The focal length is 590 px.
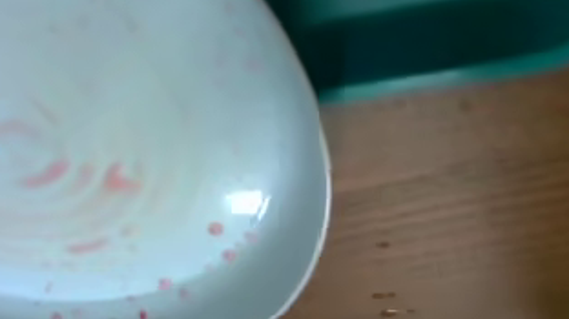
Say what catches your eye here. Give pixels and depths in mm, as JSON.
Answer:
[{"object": "mint-blue plate", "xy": [33, 130], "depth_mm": 173}]

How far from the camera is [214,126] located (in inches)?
6.51

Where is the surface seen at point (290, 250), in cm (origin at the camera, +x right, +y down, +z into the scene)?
(0.2, 2.6, 17.2)

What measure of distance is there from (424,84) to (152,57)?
0.068 meters

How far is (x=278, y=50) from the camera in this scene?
0.141 m

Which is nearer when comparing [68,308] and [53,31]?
[53,31]

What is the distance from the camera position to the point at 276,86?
0.493 ft

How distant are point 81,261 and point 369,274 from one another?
11.1 centimetres

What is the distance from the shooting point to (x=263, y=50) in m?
0.144

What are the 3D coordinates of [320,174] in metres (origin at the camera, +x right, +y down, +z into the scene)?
(0.010, 0.004, 0.152)

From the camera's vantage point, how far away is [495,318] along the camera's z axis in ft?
0.892

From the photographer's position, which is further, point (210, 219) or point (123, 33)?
point (210, 219)

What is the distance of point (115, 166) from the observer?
18.1cm

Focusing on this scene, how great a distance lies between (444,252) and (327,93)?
0.110 meters

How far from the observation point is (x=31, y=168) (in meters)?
0.183

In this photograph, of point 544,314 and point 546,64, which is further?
point 544,314

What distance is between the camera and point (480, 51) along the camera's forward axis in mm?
144
